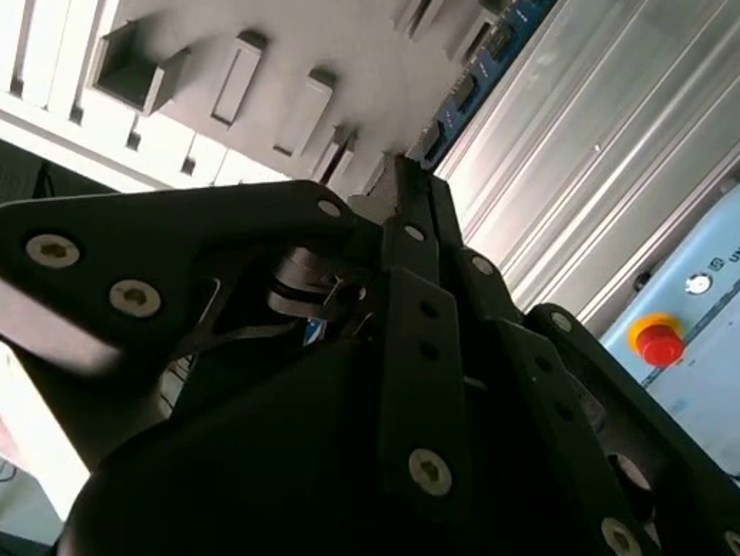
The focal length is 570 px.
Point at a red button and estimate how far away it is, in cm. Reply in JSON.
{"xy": [659, 346], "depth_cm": 38.7}
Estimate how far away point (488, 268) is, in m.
0.13
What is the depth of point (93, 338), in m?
0.07
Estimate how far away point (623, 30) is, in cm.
33.3
